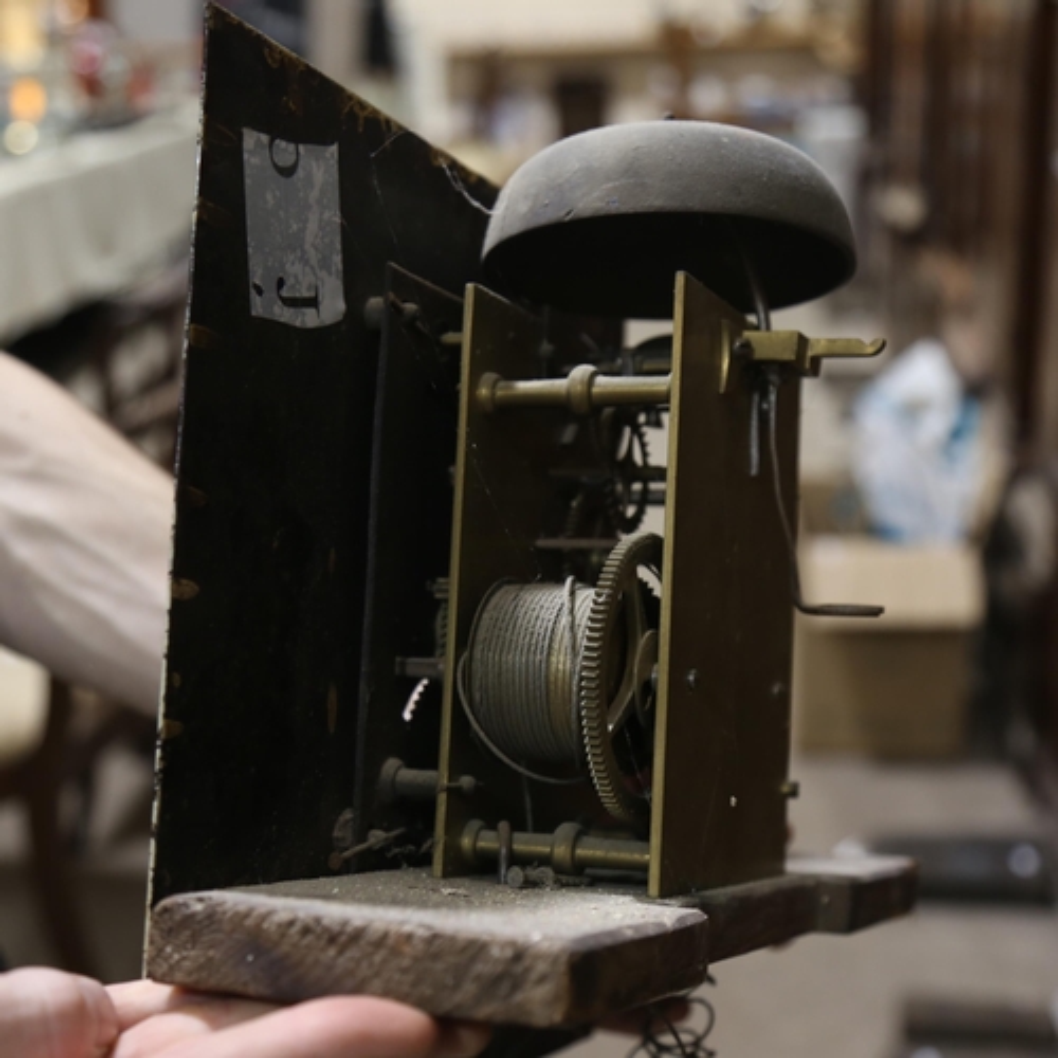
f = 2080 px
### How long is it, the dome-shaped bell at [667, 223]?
0.103 m

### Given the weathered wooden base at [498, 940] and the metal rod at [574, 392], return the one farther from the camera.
The metal rod

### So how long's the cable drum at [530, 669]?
0.049 m

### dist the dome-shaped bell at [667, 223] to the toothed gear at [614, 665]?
0.138 m

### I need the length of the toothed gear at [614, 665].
0.075 m

